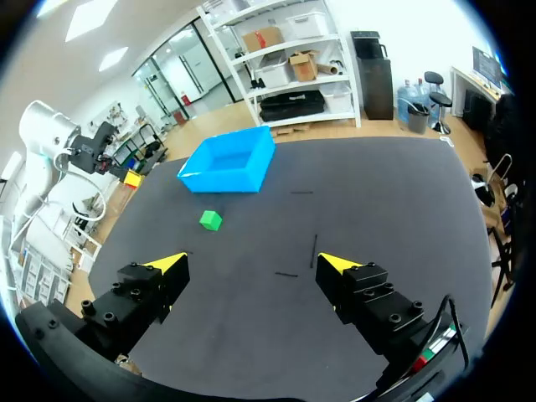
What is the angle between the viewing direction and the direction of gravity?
44°.

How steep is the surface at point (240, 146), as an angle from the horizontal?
85°.

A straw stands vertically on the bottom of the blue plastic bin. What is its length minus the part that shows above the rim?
3 inches.

